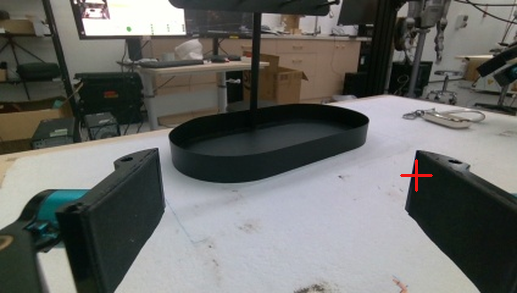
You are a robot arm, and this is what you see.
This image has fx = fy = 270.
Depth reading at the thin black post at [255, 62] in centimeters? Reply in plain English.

About 38.3 cm.

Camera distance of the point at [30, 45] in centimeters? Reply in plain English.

239.5 cm from the camera.

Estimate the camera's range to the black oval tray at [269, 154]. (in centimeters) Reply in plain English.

Looks like 27.2 cm.

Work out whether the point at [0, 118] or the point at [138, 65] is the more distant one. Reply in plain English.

Farther: the point at [0, 118]

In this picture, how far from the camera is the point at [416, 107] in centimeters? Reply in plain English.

Roughly 59.0 cm.

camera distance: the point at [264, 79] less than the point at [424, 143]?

no

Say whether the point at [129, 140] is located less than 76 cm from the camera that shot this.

yes

